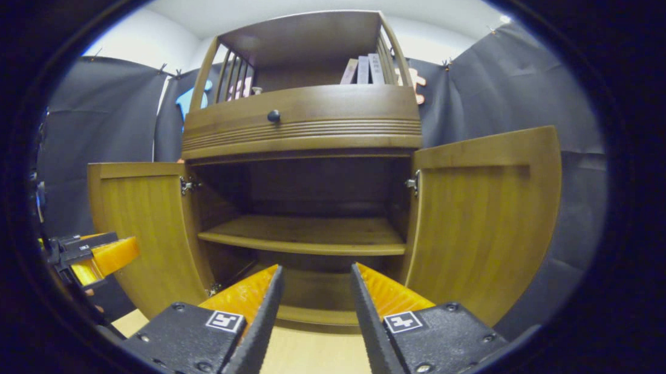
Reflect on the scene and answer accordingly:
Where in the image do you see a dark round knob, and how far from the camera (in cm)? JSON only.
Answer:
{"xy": [274, 115], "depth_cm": 32.5}

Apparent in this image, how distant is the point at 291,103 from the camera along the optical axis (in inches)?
13.23

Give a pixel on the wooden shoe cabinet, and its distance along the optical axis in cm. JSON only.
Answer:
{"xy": [303, 127], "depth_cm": 33.1}

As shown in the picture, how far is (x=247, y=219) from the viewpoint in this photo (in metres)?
0.561

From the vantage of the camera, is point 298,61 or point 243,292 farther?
point 298,61

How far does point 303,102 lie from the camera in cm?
33.4

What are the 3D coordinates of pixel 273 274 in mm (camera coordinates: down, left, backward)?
(71, 42, -122)

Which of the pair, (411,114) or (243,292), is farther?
(411,114)

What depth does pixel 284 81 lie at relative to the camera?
672 millimetres

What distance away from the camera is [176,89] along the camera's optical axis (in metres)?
0.683

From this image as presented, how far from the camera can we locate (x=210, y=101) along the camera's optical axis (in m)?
0.694

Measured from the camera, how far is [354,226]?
505 millimetres

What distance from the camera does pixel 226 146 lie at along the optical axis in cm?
34.4

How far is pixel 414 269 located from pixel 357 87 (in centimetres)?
41.3

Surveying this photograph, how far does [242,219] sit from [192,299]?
334mm

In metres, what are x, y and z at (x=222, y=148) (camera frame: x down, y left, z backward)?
(-0.091, 0.223, -0.344)

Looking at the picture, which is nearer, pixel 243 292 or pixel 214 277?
pixel 243 292

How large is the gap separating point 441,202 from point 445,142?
86.8 cm

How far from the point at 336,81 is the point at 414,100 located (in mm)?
468
